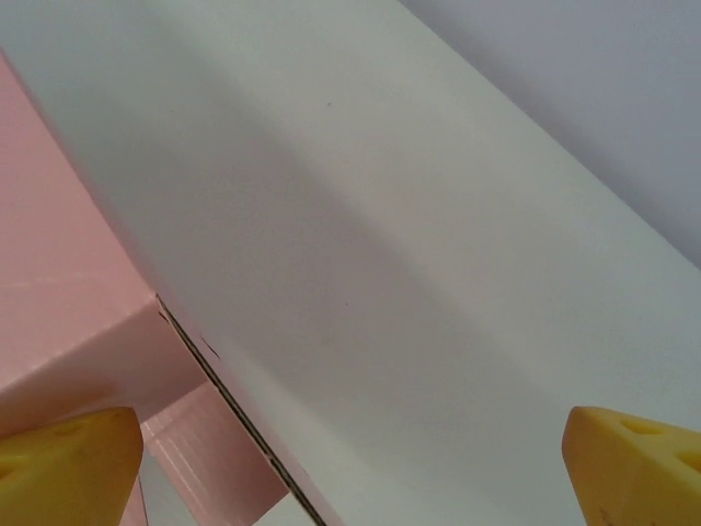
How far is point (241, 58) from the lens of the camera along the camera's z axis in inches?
14.01

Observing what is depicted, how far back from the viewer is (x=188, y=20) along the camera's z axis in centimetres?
35.3

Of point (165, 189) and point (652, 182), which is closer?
point (165, 189)

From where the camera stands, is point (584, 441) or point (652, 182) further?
point (652, 182)

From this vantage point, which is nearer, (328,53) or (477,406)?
(477,406)

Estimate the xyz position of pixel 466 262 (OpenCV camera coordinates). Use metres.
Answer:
(0.094, 0.000, 0.355)

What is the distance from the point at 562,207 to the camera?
16.42 inches

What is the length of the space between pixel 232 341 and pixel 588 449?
0.22 m

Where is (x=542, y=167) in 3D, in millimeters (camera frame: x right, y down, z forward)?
(192, -96, 429)

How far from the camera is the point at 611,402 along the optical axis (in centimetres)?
35.1

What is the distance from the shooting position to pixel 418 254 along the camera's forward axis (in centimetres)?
34.2

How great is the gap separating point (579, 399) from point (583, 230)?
16.4 centimetres

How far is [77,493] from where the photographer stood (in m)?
0.07

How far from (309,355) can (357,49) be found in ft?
0.96

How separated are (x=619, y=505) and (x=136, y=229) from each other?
28.4cm

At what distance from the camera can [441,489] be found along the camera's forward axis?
0.28 m

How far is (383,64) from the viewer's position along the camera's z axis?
408mm

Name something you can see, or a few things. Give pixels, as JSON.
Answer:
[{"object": "pink folds", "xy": [66, 308]}]
